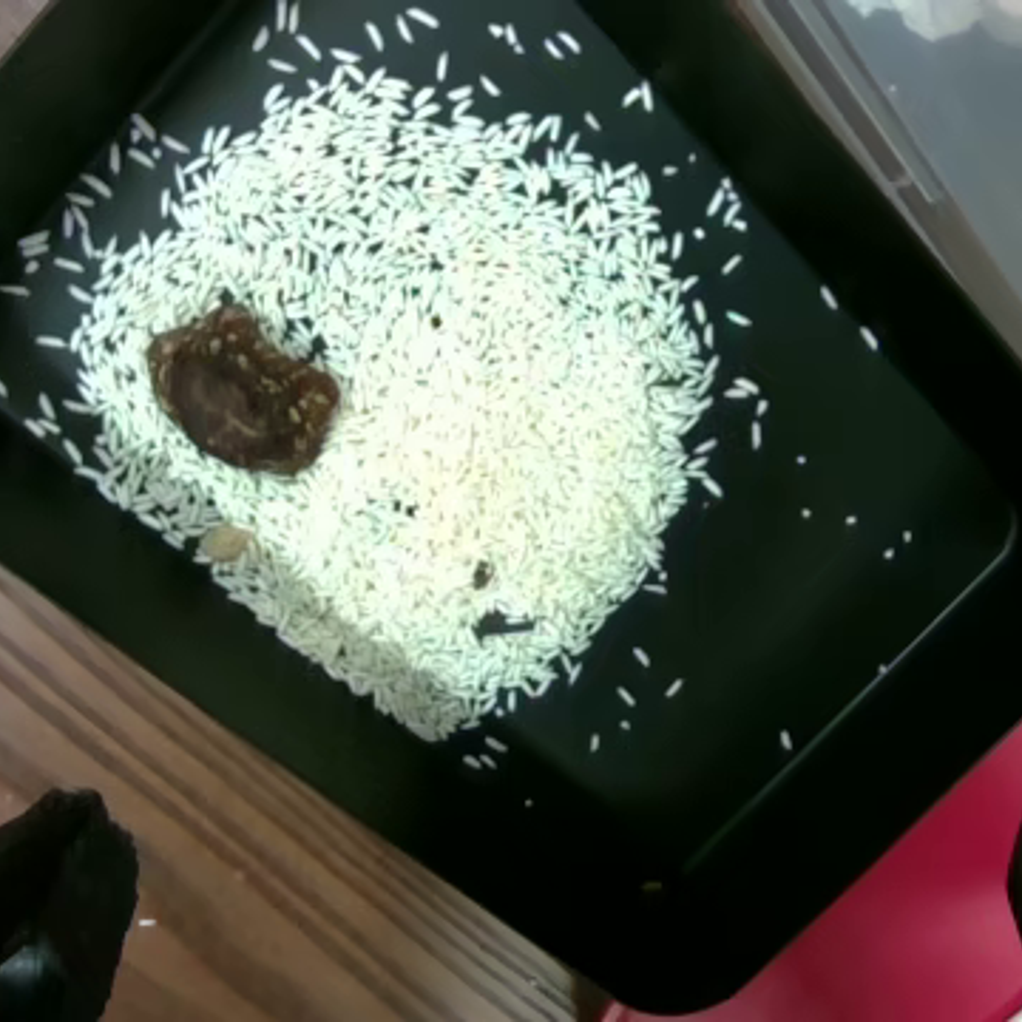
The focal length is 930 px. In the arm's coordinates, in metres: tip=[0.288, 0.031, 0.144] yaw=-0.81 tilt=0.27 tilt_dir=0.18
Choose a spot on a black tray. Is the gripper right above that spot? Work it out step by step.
Black tray: pixel (657, 853)
Going straight down, the gripper lands at: (482, 508)
Offset right in the picture ≈ 0.052 m
Offset up in the picture ≈ -0.110 m
Picture right, in the arm's axes = (cos(yaw), sin(yaw)) = (cos(-0.81), sin(-0.81)) = (0.689, -0.724)
Picture up, in the arm's axes = (-sin(yaw), cos(yaw)) = (0.724, 0.689)
Move = offset right × picture right + offset up × picture up = 0.052 × (0.689, -0.724) + (-0.110) × (0.724, 0.689) = (-0.044, -0.113) m
Goal = tip + move = (0.288, 0.031) + (-0.044, -0.113) = (0.244, -0.082) m
Length of the move = √((-0.044)² + (-0.113)²) = 0.121 m
Lined up (within 0.02 m)? 0.121 ≥ 0.02, so no
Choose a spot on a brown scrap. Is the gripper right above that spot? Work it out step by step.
Brown scrap: pixel (251, 401)
Going straight down, the gripper lands at: (482, 508)
Offset right in the picture ≈ -0.053 m
Offset up in the picture ≈ 0.031 m
Picture right, in the arm's axes = (cos(yaw), sin(yaw)) = (cos(-0.81), sin(-0.81)) = (0.689, -0.724)
Picture up, in the arm's axes = (-sin(yaw), cos(yaw)) = (0.724, 0.689)
Move = offset right × picture right + offset up × picture up = -0.053 × (0.689, -0.724) + 0.031 × (0.724, 0.689) = (-0.014, 0.060) m
Goal = tip + move = (0.288, 0.031) + (-0.014, 0.060) = (0.274, 0.091) m
Length of the move = √((-0.014)² + 0.060²) = 0.062 m
Lined up (within 0.02 m)? 0.062 ≥ 0.02, so no
